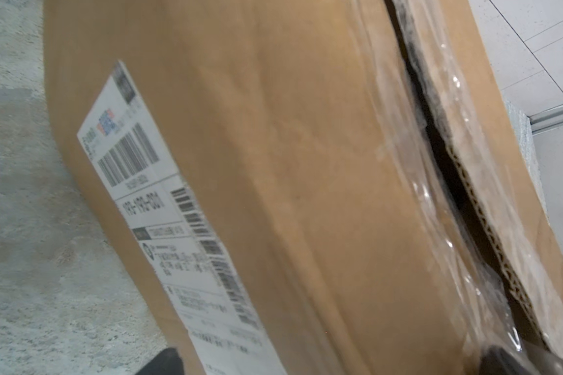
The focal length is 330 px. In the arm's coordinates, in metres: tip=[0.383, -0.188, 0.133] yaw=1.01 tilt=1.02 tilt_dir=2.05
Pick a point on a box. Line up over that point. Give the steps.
Box: at (281, 126)
Where the gripper would land: (326, 366)
Error right in the image ≈ -0.035 m
Error up in the image ≈ 0.049 m
Image right, in the arm's axes = (cos(yaw), sin(yaw)) = (cos(1.01), sin(1.01)) = (0.532, 0.847)
Image up, in the arm's axes = (-sin(yaw), cos(yaw)) = (-0.847, 0.532)
Move = error right × image right + error up × image up = -0.035 × (0.532, 0.847) + 0.049 × (-0.847, 0.532) = (-0.060, -0.004) m
Target = tip + move = (0.383, -0.188) + (-0.060, -0.004) = (0.323, -0.192) m
Length of the move = √((-0.060)² + (-0.004)²) = 0.060 m
Lined up before moving (within 0.02 m)? 0.060 ≥ 0.02, so no
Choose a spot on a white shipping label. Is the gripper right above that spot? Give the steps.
White shipping label: at (120, 138)
Where the gripper would land: (326, 366)
Error right in the image ≈ -0.058 m
Error up in the image ≈ 0.062 m
Image right, in the arm's axes = (cos(yaw), sin(yaw)) = (cos(1.01), sin(1.01)) = (0.532, 0.847)
Image up, in the arm's axes = (-sin(yaw), cos(yaw)) = (-0.847, 0.532)
Move = error right × image right + error up × image up = -0.058 × (0.532, 0.847) + 0.062 × (-0.847, 0.532) = (-0.083, -0.016) m
Target = tip + move = (0.383, -0.188) + (-0.083, -0.016) = (0.300, -0.204) m
Length of the move = √((-0.083)² + (-0.016)²) = 0.085 m
Lined up (within 0.02 m)? 0.085 ≥ 0.02, so no
